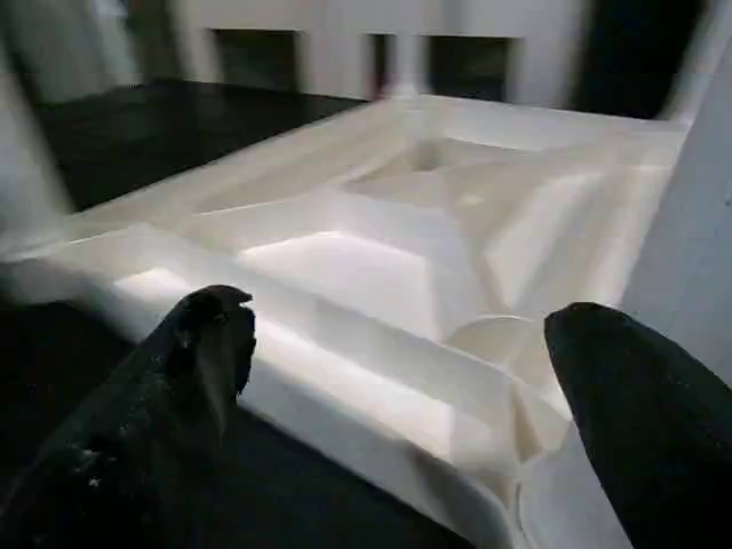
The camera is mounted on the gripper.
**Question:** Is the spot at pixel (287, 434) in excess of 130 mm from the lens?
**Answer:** yes

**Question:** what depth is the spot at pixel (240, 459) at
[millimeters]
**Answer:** The depth is 209 mm.

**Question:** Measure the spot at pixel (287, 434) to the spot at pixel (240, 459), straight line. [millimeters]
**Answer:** Close to 24 mm.

